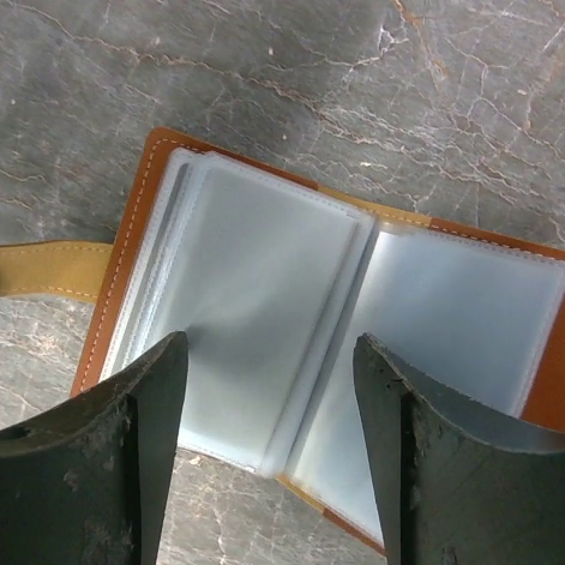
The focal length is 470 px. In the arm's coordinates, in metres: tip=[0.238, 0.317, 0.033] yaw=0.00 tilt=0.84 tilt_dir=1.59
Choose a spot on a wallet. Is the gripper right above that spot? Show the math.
Wallet: pixel (236, 252)
Going straight down, the gripper lands at: (269, 344)
Offset right in the picture ≈ -0.010 m
Offset up in the picture ≈ 0.029 m
Picture right, in the arm's axes = (cos(yaw), sin(yaw)) = (cos(0.00), sin(0.00)) = (1.000, 0.000)
Picture up, in the arm's axes = (-sin(yaw), cos(yaw)) = (0.000, 1.000)
Move = offset right · picture right + offset up · picture up = -0.010 · (1.000, 0.000) + 0.029 · (0.000, 1.000) = (-0.010, 0.029) m
Target = tip + move = (0.238, 0.317) + (-0.010, 0.029) = (0.228, 0.346) m
Length of the move = √((-0.010)² + 0.029²) = 0.031 m
Lined up (within 0.02 m)? 0.031 ≥ 0.02, so no
